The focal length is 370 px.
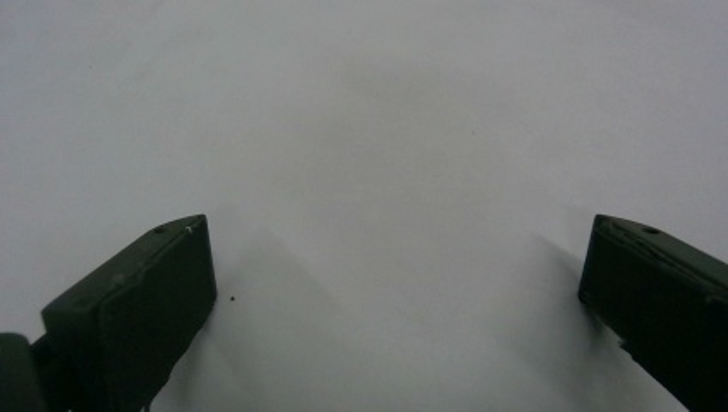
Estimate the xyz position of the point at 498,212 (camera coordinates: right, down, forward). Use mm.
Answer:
(39, 2, 106)

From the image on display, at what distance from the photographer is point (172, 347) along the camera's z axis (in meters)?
0.07

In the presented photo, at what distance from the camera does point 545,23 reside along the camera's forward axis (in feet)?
0.46

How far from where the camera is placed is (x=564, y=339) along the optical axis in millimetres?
91

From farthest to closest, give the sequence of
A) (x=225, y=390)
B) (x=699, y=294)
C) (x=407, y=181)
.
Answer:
(x=407, y=181)
(x=225, y=390)
(x=699, y=294)

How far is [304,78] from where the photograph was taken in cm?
12.8

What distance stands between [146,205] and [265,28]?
7.8 centimetres

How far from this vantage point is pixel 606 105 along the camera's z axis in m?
0.12

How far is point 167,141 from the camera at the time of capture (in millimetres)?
117

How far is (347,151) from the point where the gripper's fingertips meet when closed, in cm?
2.7

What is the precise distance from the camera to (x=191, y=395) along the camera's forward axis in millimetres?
86

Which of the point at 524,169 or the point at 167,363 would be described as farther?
the point at 524,169

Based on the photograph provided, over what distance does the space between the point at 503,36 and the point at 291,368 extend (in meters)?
0.13

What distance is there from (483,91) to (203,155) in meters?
0.09

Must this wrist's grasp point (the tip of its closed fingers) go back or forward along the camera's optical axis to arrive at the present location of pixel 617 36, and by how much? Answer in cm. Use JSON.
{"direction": "forward", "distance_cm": 2.4}

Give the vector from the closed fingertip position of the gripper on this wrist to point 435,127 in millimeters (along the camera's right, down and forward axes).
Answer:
(14, -31, 6)

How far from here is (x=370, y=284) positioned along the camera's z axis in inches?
3.82

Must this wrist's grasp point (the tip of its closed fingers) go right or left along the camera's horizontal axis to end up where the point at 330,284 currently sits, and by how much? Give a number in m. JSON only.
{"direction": "left", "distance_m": 0.017}

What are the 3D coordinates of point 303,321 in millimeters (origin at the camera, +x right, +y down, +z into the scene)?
(-15, 29, 93)

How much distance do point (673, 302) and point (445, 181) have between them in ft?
0.20

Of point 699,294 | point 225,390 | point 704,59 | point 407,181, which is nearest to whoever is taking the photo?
point 699,294

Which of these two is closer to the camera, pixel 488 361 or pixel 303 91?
pixel 488 361

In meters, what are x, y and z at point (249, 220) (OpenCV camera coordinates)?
(-0.032, 0.004, 0.105)

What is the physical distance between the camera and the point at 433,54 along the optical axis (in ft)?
0.44

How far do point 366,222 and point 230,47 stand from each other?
8.5 cm

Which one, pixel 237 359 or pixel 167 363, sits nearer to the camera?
pixel 167 363

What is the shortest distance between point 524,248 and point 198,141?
0.334ft
